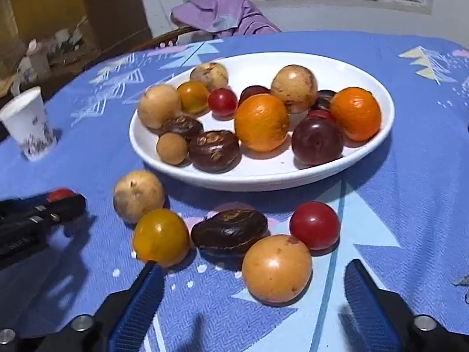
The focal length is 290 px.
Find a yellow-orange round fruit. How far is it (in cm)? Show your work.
Pixel: (262, 119)
Edge pixels: (261, 94), (261, 152)
Apparent size = 152 - 94 = 58 px
Real size: about 4.7 cm
Depth = focal length * real size / apparent size = 290 * 4.7 / 58 = 23.5 cm
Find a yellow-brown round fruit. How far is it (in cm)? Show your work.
Pixel: (278, 263)
Edge pixels: (242, 269), (311, 269)
Apparent size = 311 - 242 = 69 px
Real size: about 3.8 cm
Depth = focal length * real size / apparent size = 290 * 3.8 / 69 = 16.0 cm
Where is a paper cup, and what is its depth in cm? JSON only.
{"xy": [24, 117], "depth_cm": 28.1}
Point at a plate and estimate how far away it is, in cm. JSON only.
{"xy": [339, 74], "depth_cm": 32.0}
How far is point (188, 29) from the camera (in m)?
1.044
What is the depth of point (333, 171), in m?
0.197
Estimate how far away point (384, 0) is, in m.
1.040
